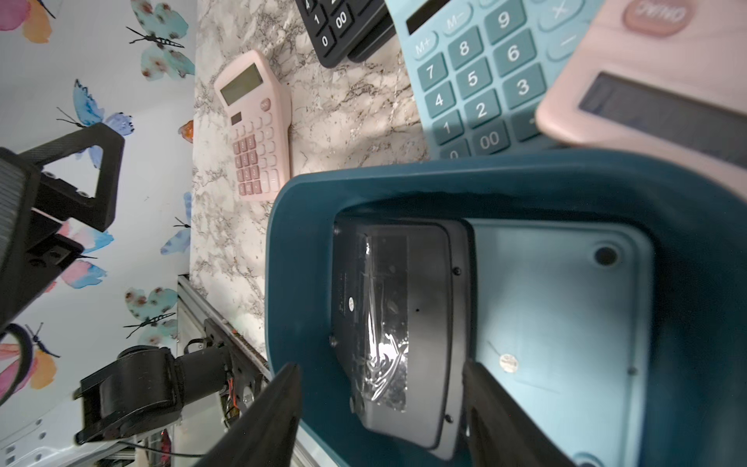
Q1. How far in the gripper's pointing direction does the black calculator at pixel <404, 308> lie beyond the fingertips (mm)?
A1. That'd be 47 millimeters.

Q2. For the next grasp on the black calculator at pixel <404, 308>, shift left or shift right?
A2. My answer: right.

